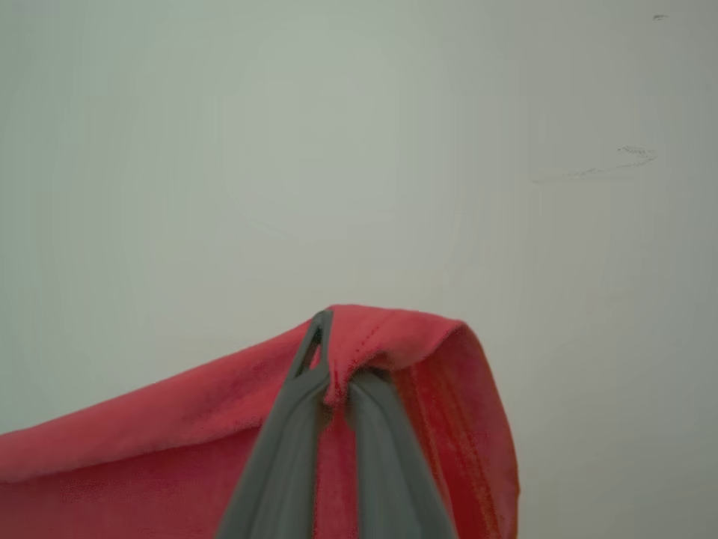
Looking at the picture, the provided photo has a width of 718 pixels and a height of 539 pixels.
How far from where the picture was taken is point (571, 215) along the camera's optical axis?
376mm

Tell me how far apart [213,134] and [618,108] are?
439 millimetres

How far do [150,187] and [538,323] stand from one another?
0.483m

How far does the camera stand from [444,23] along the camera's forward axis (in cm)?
39.3

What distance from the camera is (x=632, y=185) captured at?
36.7cm

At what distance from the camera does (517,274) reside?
388mm

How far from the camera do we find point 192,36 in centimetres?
43.3

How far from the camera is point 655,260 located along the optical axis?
0.372 meters

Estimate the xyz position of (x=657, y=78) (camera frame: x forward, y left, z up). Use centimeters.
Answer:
(36.3, -29.7, 19.0)

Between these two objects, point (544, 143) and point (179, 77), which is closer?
point (544, 143)

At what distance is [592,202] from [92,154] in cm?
59.8

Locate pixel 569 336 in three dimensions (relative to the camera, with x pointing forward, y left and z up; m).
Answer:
(0.390, -0.219, -0.070)

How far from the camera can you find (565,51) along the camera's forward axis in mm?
377

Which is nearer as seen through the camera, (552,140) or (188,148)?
(552,140)

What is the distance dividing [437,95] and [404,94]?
0.113ft

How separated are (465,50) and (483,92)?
5.1 centimetres

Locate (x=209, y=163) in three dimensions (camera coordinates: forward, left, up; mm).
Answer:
(435, 181, 127)

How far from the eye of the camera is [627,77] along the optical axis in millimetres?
368

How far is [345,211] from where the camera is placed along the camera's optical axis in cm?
40.5
